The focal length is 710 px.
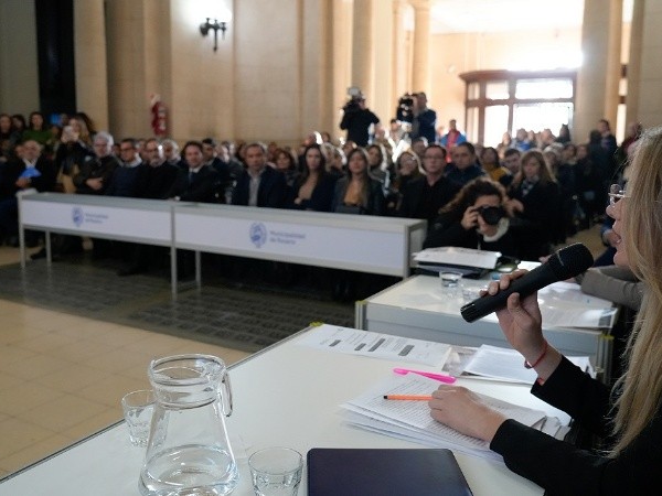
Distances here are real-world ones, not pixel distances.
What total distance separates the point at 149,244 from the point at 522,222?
3242mm

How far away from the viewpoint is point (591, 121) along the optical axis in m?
12.5

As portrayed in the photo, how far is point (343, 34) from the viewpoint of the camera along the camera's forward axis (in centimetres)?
1548

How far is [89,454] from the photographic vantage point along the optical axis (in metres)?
1.38

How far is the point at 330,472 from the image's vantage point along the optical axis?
4.14ft

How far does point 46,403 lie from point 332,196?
3.32m

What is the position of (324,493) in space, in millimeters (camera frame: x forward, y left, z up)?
(1188, 10, -412)

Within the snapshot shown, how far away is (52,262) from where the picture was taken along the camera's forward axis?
736cm

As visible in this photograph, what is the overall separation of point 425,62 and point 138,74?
31.3 ft

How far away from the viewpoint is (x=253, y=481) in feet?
4.00

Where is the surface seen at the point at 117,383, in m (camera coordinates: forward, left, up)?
(3.91, 1.18, -0.75)

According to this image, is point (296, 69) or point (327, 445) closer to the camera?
point (327, 445)

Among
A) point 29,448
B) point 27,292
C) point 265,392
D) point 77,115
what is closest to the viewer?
point 265,392

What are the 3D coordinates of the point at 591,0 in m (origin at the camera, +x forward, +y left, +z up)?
(12.27, -4.49, 4.26)

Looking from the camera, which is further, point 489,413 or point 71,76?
point 71,76

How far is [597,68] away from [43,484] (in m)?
12.8

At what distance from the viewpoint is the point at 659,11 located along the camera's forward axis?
450 inches

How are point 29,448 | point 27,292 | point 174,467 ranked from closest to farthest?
point 174,467 → point 29,448 → point 27,292

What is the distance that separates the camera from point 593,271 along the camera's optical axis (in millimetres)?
2815

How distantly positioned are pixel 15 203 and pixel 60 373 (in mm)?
4638

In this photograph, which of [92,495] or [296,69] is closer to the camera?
[92,495]

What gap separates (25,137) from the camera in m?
9.54

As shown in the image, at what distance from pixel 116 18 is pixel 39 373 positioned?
8682 millimetres
